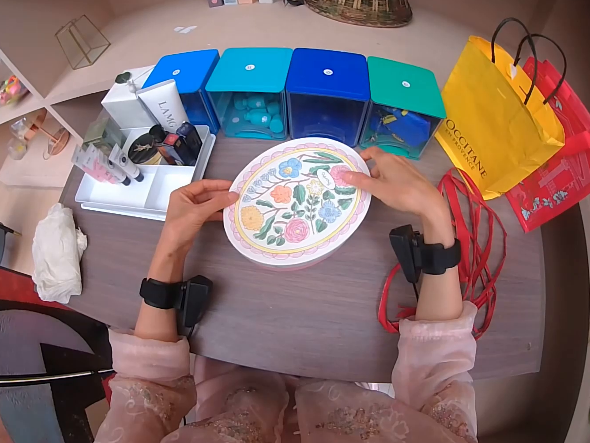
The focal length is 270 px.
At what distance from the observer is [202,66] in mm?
385

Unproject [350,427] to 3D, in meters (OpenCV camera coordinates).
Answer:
(0.074, 0.244, 0.254)

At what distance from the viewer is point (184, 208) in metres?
0.32

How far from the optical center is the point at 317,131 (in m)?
0.45

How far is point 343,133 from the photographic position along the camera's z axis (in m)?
0.44

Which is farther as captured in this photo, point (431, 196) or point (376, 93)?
point (376, 93)

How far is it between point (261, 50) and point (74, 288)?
0.53 metres

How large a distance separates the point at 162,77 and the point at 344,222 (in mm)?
383

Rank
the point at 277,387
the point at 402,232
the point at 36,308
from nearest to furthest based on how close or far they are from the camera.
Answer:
the point at 402,232 → the point at 277,387 → the point at 36,308

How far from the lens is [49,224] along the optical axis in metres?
0.36

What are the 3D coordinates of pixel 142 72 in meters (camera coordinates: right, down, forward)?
(-0.290, -0.301, 0.414)

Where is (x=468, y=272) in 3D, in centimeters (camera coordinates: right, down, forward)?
(27.9, 7.5, 36.4)

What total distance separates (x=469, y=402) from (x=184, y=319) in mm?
367

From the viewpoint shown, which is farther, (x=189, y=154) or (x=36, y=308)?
(x=36, y=308)

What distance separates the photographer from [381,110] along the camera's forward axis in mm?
423

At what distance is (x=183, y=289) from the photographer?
32.5 cm

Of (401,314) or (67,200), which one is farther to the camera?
(67,200)

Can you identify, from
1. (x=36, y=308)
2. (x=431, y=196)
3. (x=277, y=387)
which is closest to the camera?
(x=431, y=196)

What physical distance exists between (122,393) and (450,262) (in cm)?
41.6

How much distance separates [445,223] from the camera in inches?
10.11

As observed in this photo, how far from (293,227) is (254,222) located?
0.05 m

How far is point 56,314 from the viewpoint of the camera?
0.60 metres

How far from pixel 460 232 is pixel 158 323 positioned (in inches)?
18.60
